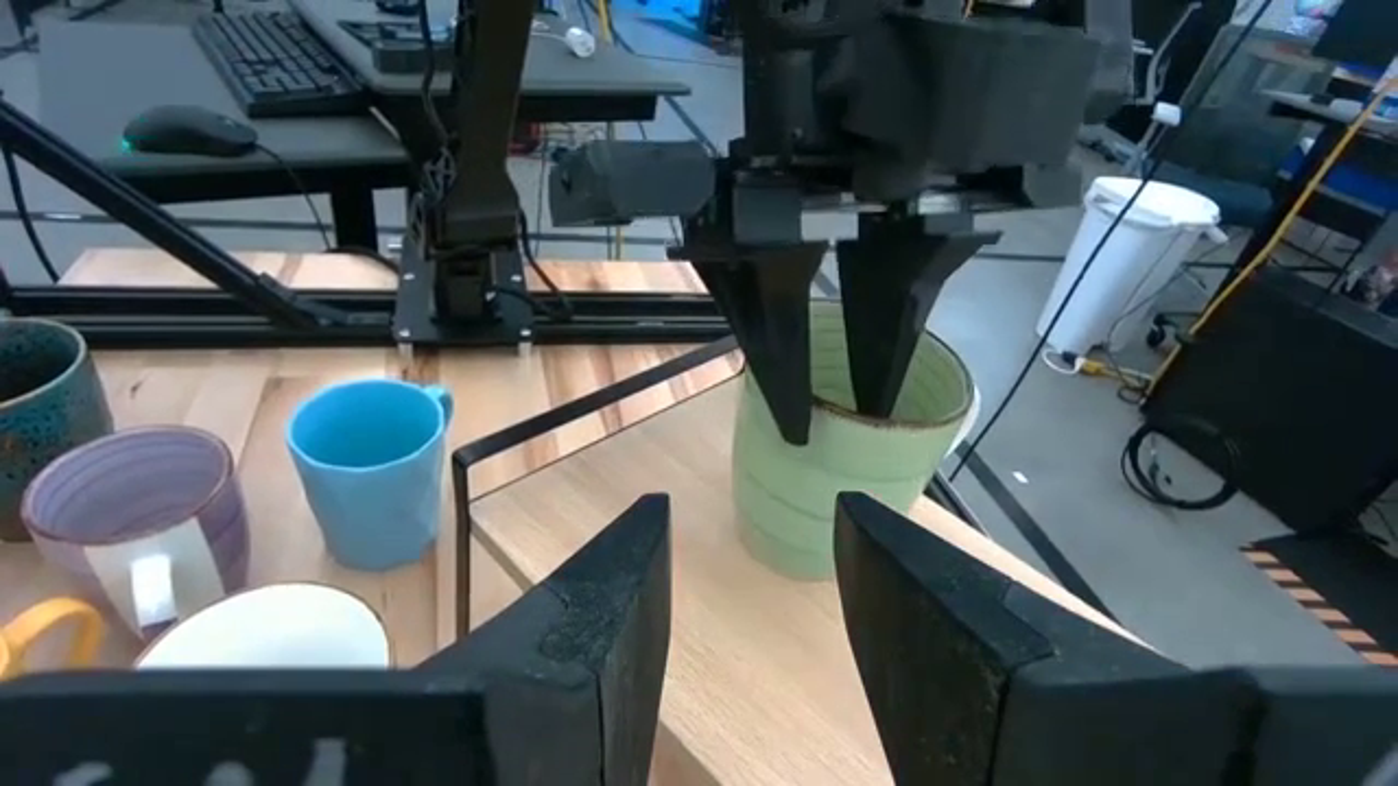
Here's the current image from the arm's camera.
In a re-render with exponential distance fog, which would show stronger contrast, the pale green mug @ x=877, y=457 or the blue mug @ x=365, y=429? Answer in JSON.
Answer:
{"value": "the pale green mug"}
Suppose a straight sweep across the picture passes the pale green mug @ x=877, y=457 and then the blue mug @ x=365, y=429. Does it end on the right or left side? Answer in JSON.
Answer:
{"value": "left"}
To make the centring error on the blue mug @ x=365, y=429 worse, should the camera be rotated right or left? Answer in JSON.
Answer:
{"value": "right"}
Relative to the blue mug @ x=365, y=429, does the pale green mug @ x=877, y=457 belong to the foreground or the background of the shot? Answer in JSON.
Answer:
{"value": "the foreground"}
